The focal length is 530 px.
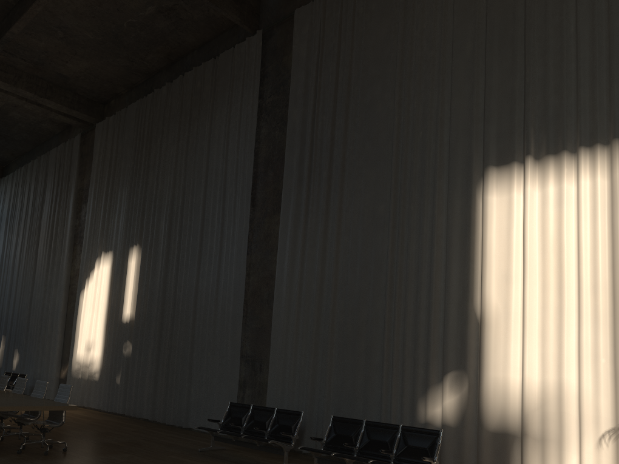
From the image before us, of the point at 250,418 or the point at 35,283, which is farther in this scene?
the point at 35,283

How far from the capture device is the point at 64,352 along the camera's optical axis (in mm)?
16137

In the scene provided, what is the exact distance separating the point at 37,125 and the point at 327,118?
13.5 m

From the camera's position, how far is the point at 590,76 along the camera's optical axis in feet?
23.1

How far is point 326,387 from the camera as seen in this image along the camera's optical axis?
8.65 metres

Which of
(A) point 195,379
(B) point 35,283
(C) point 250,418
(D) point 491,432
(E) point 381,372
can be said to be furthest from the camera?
(B) point 35,283

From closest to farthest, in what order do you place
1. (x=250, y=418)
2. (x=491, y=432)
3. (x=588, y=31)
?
(x=491, y=432) < (x=588, y=31) < (x=250, y=418)

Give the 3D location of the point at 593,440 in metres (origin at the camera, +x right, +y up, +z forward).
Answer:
(3.28, -2.39, 5.90)

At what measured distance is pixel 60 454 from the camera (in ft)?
25.0

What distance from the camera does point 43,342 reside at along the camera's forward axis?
16.9 meters

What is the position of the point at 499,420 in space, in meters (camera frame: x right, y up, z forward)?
(2.47, -2.44, 6.67)

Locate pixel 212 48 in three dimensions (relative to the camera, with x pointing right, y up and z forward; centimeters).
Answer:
(-238, 443, 1375)

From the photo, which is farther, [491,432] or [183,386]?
[183,386]

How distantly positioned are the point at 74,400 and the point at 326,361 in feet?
31.2

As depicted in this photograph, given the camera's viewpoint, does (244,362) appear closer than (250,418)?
No

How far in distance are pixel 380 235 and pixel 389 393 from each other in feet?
8.28

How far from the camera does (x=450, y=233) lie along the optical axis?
7.79 meters

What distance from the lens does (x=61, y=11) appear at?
43.1ft

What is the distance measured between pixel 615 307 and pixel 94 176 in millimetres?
14756

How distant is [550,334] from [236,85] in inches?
345

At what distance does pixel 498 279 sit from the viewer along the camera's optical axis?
283 inches

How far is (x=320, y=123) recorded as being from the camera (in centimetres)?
1025

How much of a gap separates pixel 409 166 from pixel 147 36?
27.9 ft
